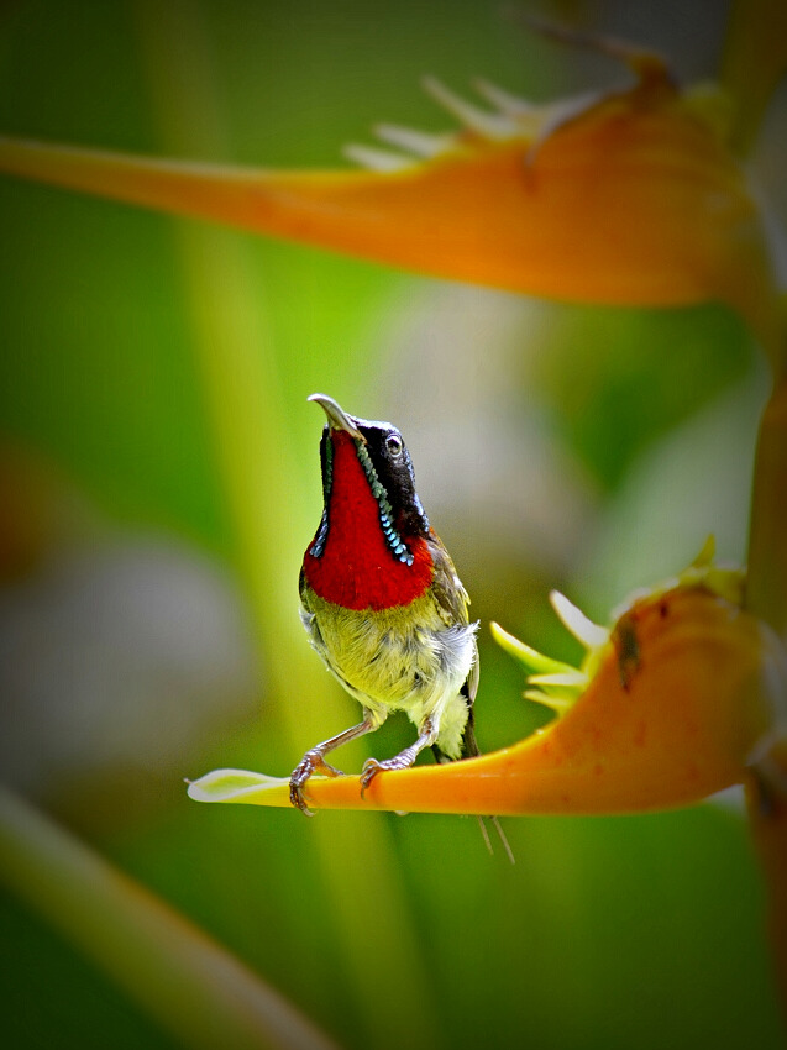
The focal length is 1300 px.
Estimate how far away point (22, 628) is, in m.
0.272
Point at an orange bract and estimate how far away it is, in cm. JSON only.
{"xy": [599, 735], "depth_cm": 23.7}
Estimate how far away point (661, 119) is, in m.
0.235
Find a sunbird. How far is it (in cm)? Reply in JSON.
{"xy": [383, 602], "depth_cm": 24.2}
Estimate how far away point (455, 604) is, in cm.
24.7
